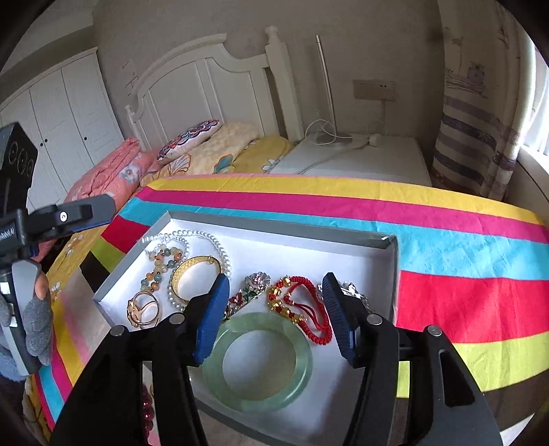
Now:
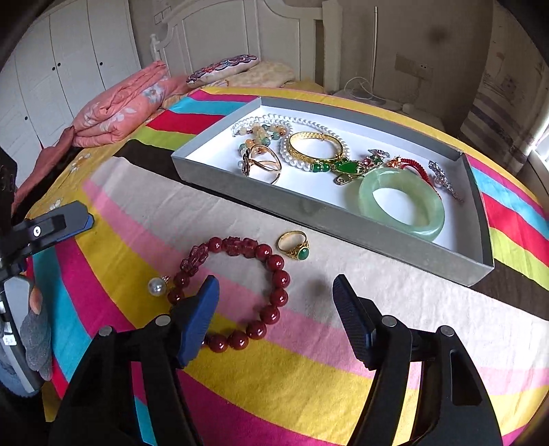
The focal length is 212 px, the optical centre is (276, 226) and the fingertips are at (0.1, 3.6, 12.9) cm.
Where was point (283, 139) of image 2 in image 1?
[174, 269]
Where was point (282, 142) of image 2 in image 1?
[172, 274]
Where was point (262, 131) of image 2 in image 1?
[159, 261]
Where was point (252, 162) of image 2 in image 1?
[135, 309]
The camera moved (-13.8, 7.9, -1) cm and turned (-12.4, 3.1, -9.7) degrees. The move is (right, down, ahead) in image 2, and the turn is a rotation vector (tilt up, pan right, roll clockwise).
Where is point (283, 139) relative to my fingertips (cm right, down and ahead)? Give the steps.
Match in image 1: (174, 269)
Lens distortion: too large to triangulate
Depth ≈ 22.2 cm
Right of the camera ≈ 0.8 cm
Down from the camera ≈ -9.7 cm
Offset = (right, down, depth) - fingertips = (0.8, -9.7, 22.2) - (0.1, 3.6, 12.9) = (0.7, -13.3, 9.3) cm
Between the fingers? no
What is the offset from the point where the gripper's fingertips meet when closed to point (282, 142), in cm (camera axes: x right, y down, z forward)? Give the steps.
Match in image 1: (172, 274)
Lens distortion: too large to triangulate
Depth ≈ 21.8 cm
Right of the camera ≈ 0.7 cm
Down from the camera ≈ -9.1 cm
Offset = (right, down, depth) - fingertips = (0.7, -9.1, 21.8) - (0.1, 3.6, 12.9) = (0.6, -12.7, 8.9) cm
Between the fingers? no
